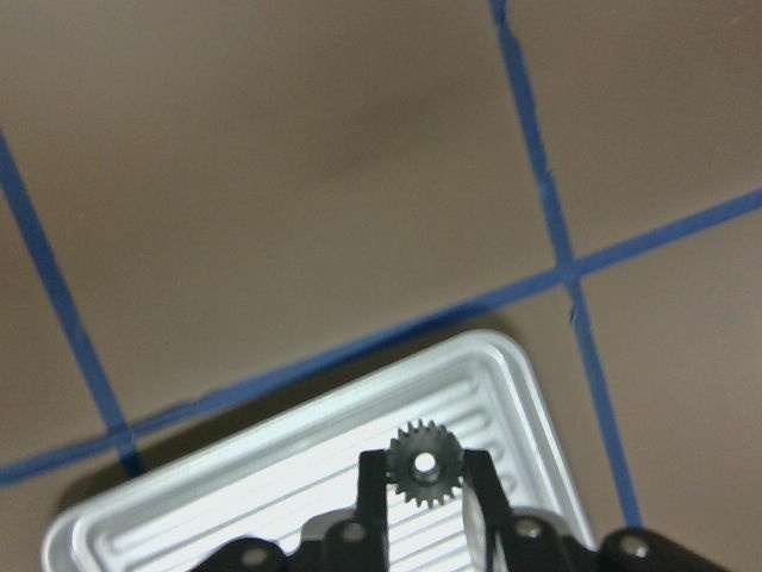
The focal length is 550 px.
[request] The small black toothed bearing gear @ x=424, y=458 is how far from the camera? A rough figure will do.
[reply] 0.15 m
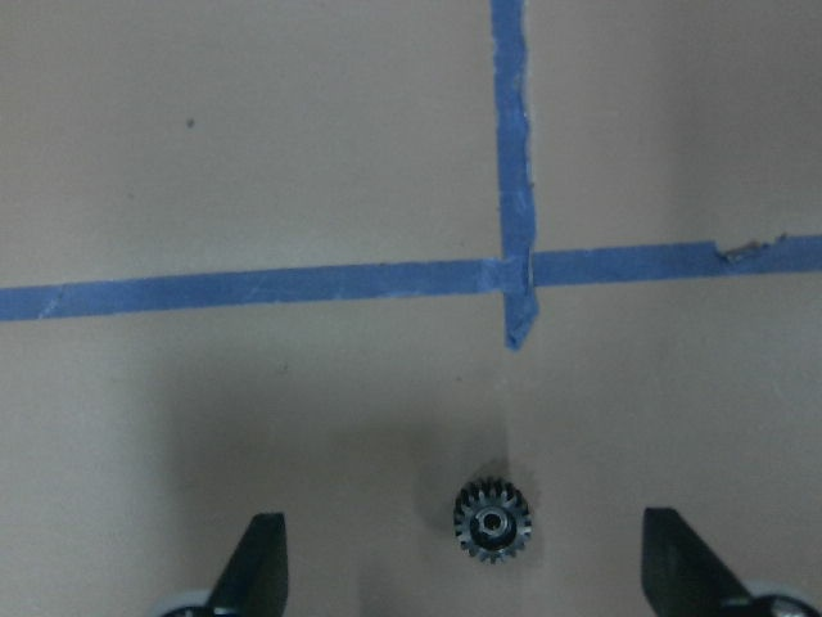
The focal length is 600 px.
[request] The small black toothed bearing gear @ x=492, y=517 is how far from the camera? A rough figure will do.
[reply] 0.17 m
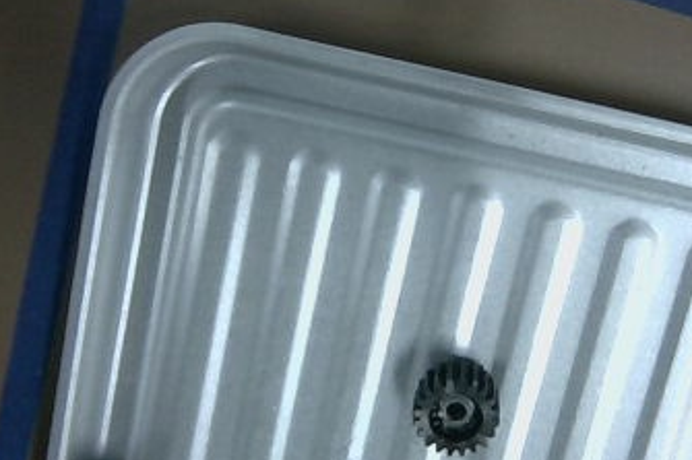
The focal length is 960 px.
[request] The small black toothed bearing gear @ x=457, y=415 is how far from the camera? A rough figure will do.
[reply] 0.24 m
